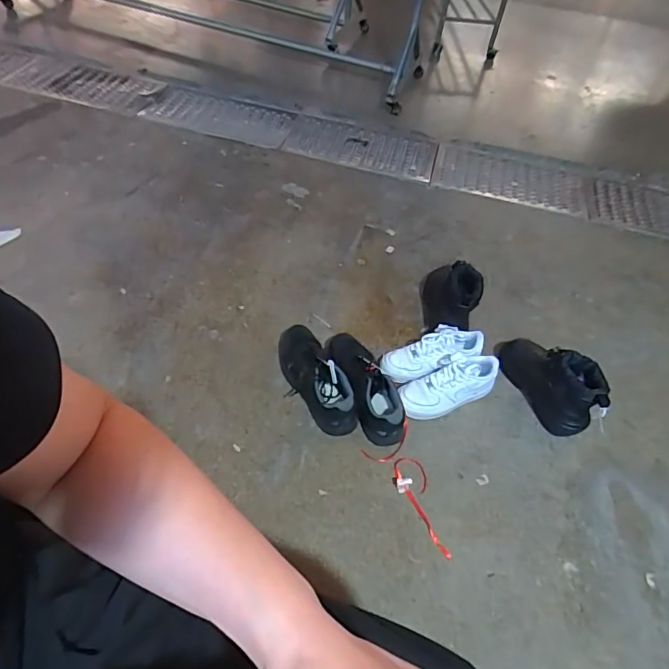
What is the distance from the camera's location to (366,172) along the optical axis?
1.89 metres

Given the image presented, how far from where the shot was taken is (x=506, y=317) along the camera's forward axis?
4.305 ft

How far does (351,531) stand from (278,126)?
1731mm

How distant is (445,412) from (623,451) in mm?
430

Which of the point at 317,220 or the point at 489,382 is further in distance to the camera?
the point at 317,220

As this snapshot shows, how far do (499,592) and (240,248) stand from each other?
3.725 ft

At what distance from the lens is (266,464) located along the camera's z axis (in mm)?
1036

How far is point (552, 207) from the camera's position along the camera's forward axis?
1.82m

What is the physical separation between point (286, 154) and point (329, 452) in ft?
4.25

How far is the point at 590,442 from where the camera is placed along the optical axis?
44.40 inches

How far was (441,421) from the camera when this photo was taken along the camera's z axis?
3.714 feet

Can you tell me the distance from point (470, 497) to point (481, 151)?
1540 mm

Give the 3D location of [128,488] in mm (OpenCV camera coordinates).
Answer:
(-132, 98, 302)

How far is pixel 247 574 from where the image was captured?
0.28 m

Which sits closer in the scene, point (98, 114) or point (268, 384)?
point (268, 384)

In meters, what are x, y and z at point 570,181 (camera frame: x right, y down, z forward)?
(0.961, -0.621, 1.923)

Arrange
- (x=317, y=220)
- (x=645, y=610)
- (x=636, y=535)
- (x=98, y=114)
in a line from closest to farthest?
(x=645, y=610) < (x=636, y=535) < (x=317, y=220) < (x=98, y=114)

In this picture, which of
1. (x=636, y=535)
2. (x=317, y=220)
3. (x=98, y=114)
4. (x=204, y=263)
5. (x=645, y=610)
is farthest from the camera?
(x=98, y=114)

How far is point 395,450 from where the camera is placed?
1.07 meters

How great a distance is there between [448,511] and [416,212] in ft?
3.47

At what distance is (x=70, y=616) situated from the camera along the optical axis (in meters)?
0.35

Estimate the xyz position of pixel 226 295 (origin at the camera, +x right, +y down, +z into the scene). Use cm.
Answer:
(-30.6, -11.0, 134.2)

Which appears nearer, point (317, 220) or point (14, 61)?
point (317, 220)
